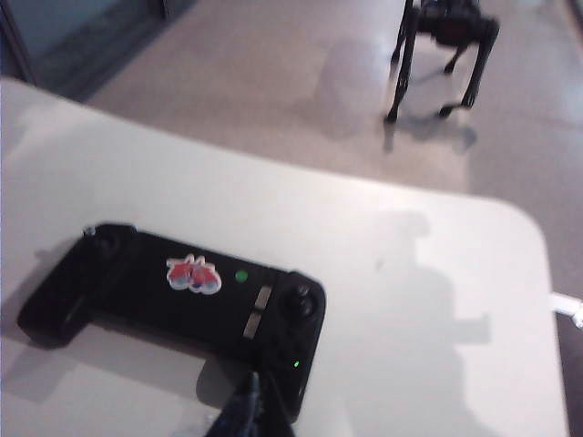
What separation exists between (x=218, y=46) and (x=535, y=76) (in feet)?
5.190

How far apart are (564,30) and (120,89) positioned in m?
2.502

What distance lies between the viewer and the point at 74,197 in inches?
16.58

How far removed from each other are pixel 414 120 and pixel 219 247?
1.536 metres

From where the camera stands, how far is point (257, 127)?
165.0cm

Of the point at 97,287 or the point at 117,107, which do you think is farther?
the point at 117,107

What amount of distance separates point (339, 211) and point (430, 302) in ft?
0.420

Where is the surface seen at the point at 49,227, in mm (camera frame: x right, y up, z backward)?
(-234, -9, -395)

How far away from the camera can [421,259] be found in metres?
0.397

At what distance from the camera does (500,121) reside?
1787 mm

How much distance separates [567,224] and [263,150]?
108.3 cm

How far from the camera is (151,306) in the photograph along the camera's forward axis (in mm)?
317

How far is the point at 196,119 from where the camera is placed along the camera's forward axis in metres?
1.664

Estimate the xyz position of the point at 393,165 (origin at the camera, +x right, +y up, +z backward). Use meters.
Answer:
(0.360, 0.194, -1.549)

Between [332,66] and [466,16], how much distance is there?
73.4cm

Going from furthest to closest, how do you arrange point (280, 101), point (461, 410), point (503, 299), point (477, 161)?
1. point (280, 101)
2. point (477, 161)
3. point (503, 299)
4. point (461, 410)

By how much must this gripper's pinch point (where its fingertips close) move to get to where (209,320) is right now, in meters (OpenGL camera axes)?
(-0.057, -0.041, -0.217)

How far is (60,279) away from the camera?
315mm

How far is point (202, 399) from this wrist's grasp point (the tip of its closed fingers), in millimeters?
236

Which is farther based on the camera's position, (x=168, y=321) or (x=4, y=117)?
(x=4, y=117)

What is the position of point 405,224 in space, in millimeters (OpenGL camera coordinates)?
(112, -7, -427)

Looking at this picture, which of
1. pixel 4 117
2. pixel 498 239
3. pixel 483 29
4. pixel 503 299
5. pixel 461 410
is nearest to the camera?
pixel 461 410

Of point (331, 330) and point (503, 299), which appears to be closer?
point (331, 330)

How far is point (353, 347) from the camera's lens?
335mm

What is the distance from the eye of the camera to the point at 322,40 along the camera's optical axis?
217.2cm

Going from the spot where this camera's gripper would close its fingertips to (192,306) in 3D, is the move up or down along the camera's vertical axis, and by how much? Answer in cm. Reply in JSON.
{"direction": "down", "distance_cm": 3.2}

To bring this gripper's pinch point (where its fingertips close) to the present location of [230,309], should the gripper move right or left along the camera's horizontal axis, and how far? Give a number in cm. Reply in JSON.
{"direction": "left", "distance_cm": 4.3}
